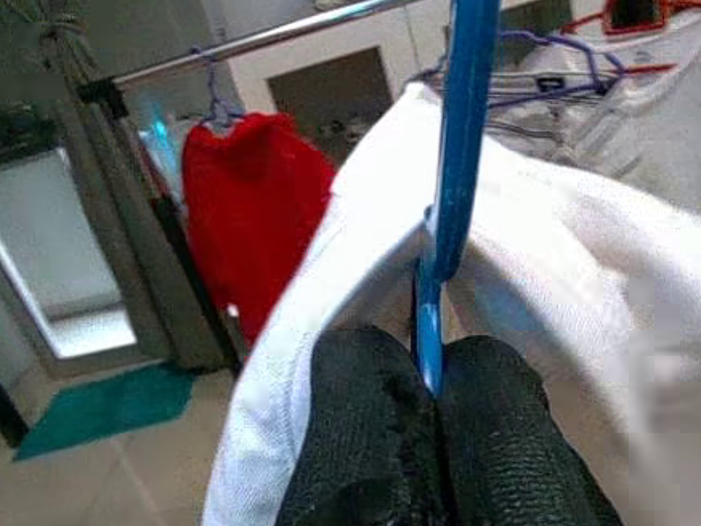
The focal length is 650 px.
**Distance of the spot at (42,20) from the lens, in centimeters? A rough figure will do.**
Roughly 140 cm.

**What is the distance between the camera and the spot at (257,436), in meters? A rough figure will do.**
About 0.11 m.

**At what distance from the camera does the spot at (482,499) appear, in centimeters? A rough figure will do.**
Somewhere near 6 cm.

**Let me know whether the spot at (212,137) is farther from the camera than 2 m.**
no

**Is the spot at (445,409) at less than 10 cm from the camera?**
yes

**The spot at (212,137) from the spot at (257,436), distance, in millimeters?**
The distance is about 800 mm.

